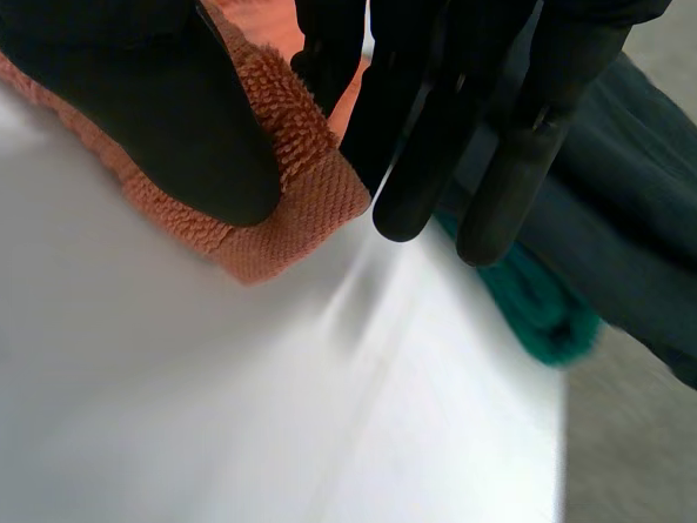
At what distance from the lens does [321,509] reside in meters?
0.137

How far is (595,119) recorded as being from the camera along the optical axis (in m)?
0.184

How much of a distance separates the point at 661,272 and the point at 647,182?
37mm

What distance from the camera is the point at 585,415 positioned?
0.852 metres

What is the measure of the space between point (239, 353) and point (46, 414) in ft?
0.171

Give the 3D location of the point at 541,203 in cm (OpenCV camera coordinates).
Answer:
(8.1, -2.4, 19.6)

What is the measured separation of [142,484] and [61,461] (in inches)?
0.74

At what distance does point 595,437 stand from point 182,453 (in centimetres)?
94.9

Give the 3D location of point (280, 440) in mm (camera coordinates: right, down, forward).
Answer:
(-20, 53, 137)

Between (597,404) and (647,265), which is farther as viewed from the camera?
(597,404)

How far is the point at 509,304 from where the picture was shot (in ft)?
0.871

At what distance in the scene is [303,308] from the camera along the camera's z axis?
165 mm

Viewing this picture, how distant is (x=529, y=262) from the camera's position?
0.831 feet

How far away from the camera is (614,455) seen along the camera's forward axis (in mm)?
876

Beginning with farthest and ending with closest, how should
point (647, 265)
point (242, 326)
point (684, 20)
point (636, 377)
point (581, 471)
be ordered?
point (581, 471) → point (636, 377) → point (684, 20) → point (647, 265) → point (242, 326)

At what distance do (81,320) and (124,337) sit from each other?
11mm

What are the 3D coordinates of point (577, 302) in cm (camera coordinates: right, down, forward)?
(12.3, 2.2, 25.0)

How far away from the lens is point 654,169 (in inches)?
7.09

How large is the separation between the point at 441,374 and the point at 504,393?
5.4cm

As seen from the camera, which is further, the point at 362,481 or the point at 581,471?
the point at 581,471

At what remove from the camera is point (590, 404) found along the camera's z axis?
83.4 cm

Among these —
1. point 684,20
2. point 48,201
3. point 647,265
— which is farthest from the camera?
point 684,20

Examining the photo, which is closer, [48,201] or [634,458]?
[48,201]
